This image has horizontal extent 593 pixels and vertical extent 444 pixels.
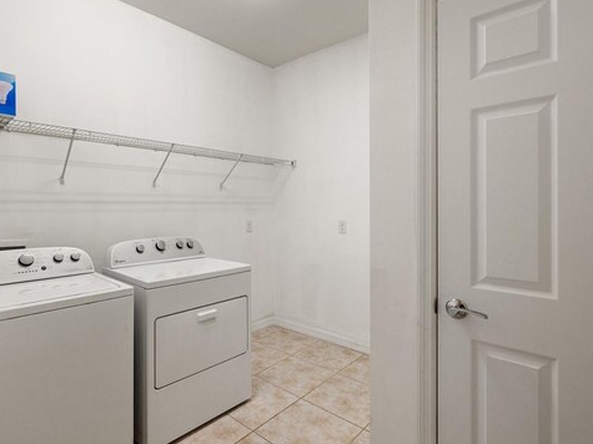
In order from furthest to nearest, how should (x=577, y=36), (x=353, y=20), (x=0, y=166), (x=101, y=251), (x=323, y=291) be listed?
(x=323, y=291)
(x=353, y=20)
(x=101, y=251)
(x=0, y=166)
(x=577, y=36)

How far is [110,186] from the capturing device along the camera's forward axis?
7.27ft

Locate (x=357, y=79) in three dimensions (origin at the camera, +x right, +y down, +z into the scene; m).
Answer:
(0.51, -1.23, 2.93)

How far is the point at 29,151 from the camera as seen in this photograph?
6.02 ft

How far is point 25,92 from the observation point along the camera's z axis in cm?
181

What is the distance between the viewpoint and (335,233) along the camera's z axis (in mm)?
3134

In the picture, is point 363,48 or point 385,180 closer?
point 385,180

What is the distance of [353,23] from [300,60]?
730mm

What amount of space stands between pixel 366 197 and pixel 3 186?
2.51 m

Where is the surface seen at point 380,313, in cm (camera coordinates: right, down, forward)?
(32, 36, 139)

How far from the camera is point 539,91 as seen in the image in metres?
1.11

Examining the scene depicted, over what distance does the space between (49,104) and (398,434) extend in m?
2.49

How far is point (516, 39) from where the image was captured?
1140mm

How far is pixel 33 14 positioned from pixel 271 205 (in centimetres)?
239

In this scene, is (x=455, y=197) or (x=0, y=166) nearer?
(x=455, y=197)

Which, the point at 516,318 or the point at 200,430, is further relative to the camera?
the point at 200,430

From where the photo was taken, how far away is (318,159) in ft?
10.5

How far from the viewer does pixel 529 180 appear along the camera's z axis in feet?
3.74

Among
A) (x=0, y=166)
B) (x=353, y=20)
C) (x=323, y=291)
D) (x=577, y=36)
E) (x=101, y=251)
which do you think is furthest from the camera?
(x=323, y=291)

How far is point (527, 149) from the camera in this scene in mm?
1139

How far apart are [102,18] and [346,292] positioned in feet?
9.24

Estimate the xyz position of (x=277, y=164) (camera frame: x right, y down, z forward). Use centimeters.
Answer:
(-20, -59, 341)

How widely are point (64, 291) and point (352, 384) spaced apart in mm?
1931
